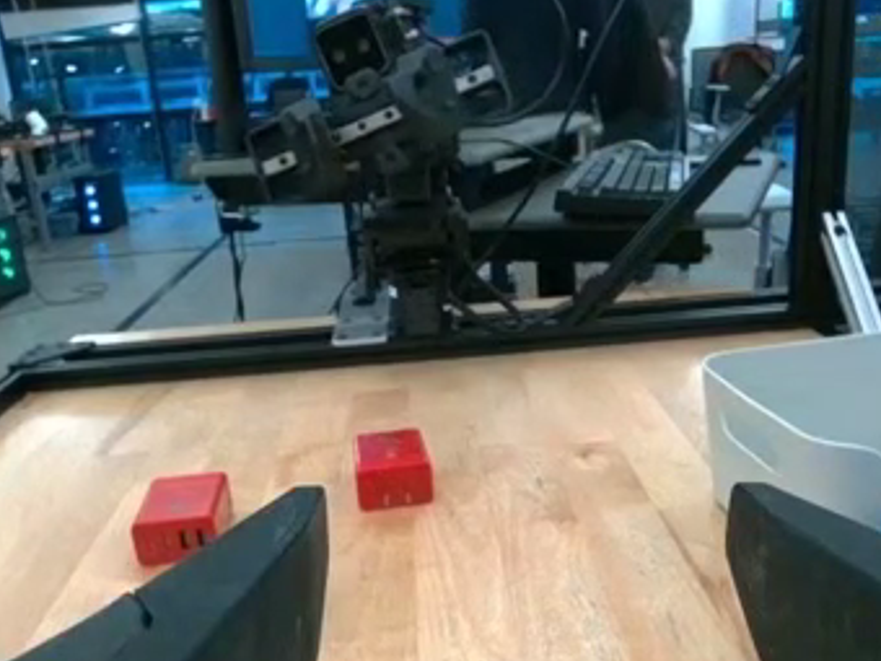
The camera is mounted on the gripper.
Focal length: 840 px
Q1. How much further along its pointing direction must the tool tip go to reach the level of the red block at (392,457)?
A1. 37.2 centimeters

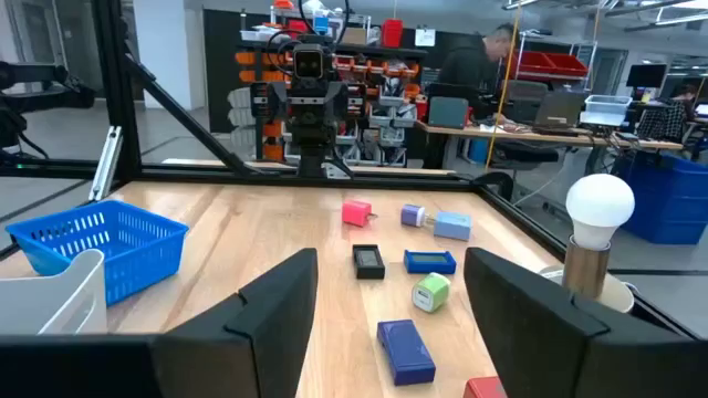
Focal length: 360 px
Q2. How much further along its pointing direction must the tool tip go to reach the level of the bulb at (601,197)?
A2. 22.6 centimeters

